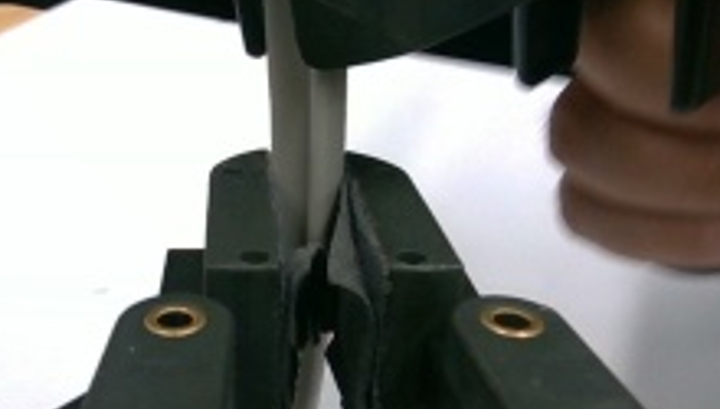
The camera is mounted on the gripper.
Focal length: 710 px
- depth reading for point (571, 224): 17 cm.
- farther of point (171, 322) and point (443, 145): Point (443, 145).
- estimated 3D distance, point (436, 122) to point (508, 256): 12 cm.
- point (165, 99) distance to camera: 41 cm.
- point (436, 122) depth estimate: 40 cm.
- camera range to point (590, 358): 7 cm.
- measured depth of point (508, 256): 31 cm.
- range point (571, 224) to point (590, 358): 10 cm.
